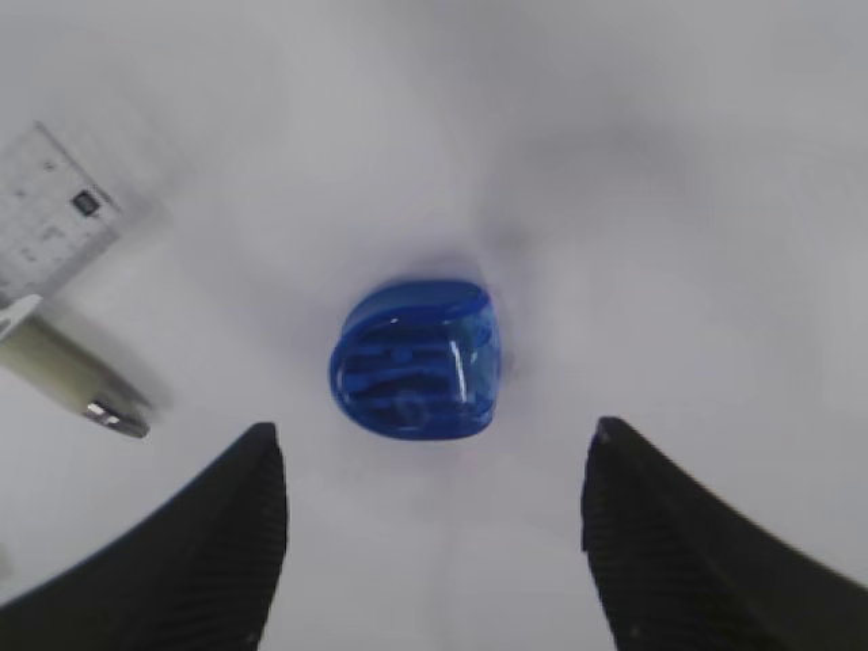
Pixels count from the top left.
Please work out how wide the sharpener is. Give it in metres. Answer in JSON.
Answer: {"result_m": 0.040}
